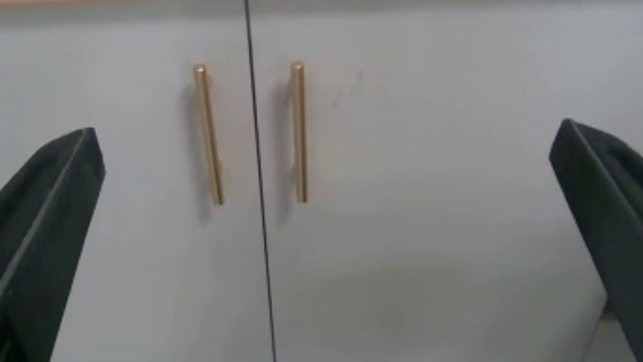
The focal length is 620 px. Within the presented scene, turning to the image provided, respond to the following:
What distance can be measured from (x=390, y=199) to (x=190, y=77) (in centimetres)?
23.0

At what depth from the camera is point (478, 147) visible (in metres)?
0.579

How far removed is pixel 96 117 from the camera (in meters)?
0.523

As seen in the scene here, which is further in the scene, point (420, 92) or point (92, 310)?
point (92, 310)

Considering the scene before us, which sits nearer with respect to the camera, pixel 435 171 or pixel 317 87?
pixel 317 87

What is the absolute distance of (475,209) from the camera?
0.630 metres

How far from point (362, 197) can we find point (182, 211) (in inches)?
6.94

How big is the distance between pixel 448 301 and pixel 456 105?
10.56 inches

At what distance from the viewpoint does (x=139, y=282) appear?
665 mm

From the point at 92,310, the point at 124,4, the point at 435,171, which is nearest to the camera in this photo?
the point at 124,4

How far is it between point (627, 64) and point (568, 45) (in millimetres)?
59

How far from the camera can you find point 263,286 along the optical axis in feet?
2.238

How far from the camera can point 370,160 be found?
579 mm

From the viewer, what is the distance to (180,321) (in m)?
0.714

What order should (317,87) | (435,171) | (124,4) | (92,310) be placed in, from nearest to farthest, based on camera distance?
(124,4), (317,87), (435,171), (92,310)

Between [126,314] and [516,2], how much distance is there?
517 millimetres

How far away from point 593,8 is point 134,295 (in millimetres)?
529

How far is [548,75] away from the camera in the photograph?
0.534 meters

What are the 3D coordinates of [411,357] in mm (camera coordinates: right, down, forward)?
(112, 221, 789)

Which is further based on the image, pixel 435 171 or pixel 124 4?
pixel 435 171

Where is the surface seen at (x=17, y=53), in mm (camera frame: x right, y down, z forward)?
(-243, -102, 479)

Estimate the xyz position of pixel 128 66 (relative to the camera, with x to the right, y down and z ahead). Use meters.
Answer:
(-0.157, -0.093, 0.495)

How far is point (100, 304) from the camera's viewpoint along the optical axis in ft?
2.242
